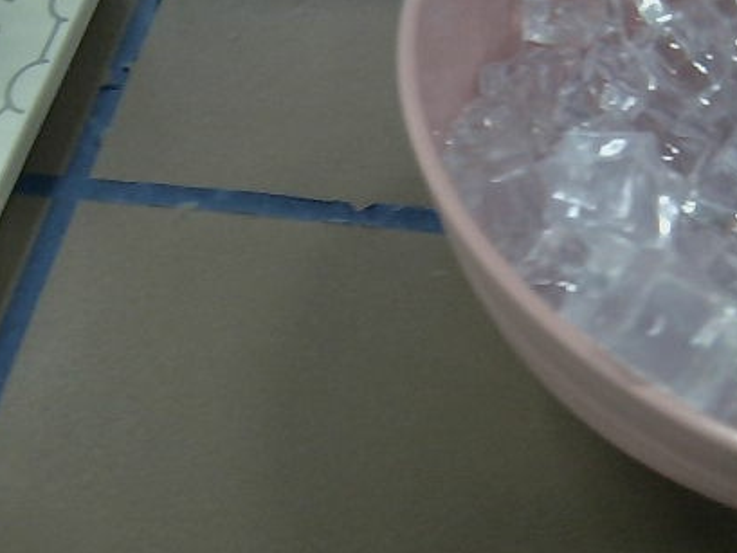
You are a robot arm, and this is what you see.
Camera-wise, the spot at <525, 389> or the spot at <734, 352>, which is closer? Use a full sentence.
Comparing how far the spot at <525, 389> and the spot at <734, 352> are from the camera, the nearer is the spot at <734, 352>.
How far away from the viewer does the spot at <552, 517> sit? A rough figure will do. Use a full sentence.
In this image, the depth of the spot at <552, 517> is roughly 223 mm.
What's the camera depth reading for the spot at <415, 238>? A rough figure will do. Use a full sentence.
Measured from the camera, the spot at <415, 238> is 274 mm away.
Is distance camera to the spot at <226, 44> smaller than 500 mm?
yes
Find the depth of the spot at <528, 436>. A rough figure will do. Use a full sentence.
The z-distance from the camera to the spot at <528, 436> is 235 mm.
